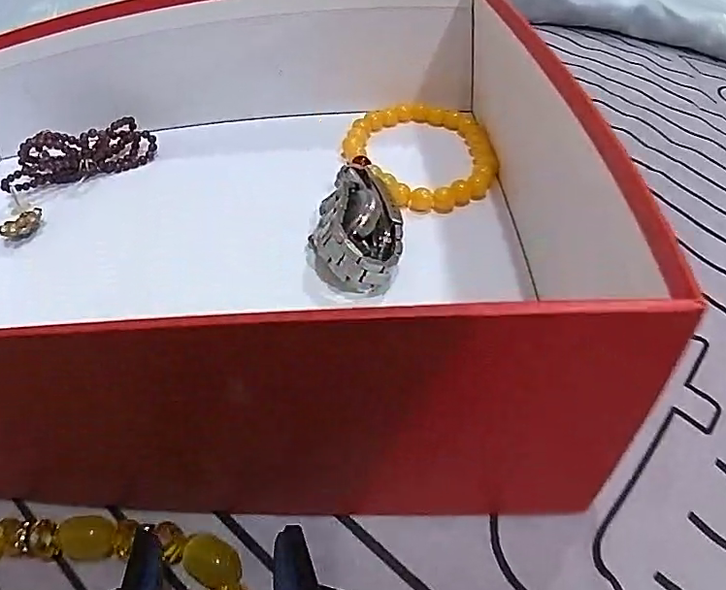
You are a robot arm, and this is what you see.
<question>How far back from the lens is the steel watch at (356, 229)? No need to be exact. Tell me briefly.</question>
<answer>Looks like 17 cm.</answer>
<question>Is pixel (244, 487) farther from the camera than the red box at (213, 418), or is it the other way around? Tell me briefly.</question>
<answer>That would be pixel (244, 487).</answer>
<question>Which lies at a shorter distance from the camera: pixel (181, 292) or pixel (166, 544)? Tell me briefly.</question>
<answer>It looks like pixel (166, 544) is nearer.</answer>
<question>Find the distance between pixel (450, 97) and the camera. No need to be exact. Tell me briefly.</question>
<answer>Roughly 25 cm.</answer>
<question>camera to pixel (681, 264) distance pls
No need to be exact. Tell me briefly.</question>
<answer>The depth is 9 cm.</answer>
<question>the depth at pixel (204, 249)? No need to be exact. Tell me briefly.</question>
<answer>Approximately 19 cm.</answer>
